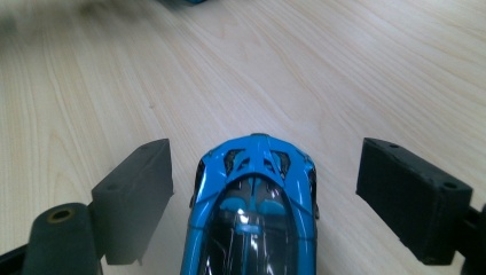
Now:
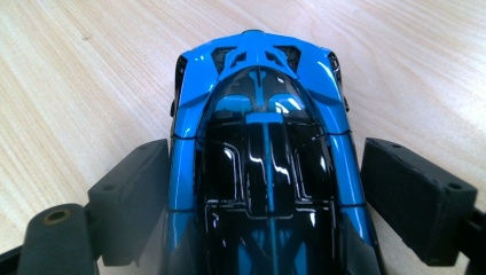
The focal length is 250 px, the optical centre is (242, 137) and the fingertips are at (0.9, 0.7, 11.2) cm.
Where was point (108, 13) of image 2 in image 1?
[169, 87]
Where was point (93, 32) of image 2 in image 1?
[157, 102]
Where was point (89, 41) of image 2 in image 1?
[153, 109]
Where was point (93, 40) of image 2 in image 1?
[155, 109]
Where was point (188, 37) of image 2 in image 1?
[223, 116]
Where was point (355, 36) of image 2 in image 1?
[355, 130]
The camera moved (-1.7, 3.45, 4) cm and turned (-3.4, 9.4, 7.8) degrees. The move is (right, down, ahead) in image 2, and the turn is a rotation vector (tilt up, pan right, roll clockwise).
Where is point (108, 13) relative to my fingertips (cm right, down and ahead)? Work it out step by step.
Same point in image 1: (169, 87)
Lens distortion: small
With the camera's turn undone = (169, 87) rotated by (3.4, -9.4, -7.8) degrees = (113, 82)
Shift in y = 82 − 13 = 69 px
Pixels from centre = 82 − 137 = -55 px
Depth = (focal length × move down − pixels from centre × move ahead) / shift = (250 × 3.45 − (-55) × 4) / 69 = (862.5 − (-220)) / 69 = 1082.5 / 69 = 15.7 cm
Right of the camera = (x − centre x) × depth / focal length = (108 − 242) × 15.7 / 250 = -8.4 cm
Down from the camera = (y − centre y) × depth / focal length = (13 − 137) × 15.7 / 250 = -7.8 cm
From the fingertips = (right, down, depth) − fingertips = (-8.4, -7.8, 15.7) − (0.9, 0.7, 11.2) = (-9.3, -8.5, 4.5) cm
Between the fingers? no
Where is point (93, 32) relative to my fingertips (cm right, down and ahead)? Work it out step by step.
Same point in image 1: (157, 102)
Lens distortion: small
With the camera's turn undone = (157, 102) rotated by (3.4, -9.4, -7.8) degrees = (102, 99)
Shift in y = 99 − 32 = 67 px
Pixels from centre = 99 − 137 = -38 px
Depth = (focal length × move down − pixels from centre × move ahead) / shift = (250 × 3.45 − (-38) × 4) / 67 = (862.5 − (-152)) / 67 = 1014.5 / 67 = 15.1 cm
Right of the camera = (x − centre x) × depth / focal length = (93 − 242) × 15.1 / 250 = -9.0 cm
Down from the camera = (y − centre y) × depth / focal length = (32 − 137) × 15.1 / 250 = -6.3 cm
From the fingertips = (right, down, depth) − fingertips = (-9.0, -6.3, 15.1) − (0.9, 0.7, 11.2) = (-9.9, -7.0, 3.9) cm
Between the fingers? no
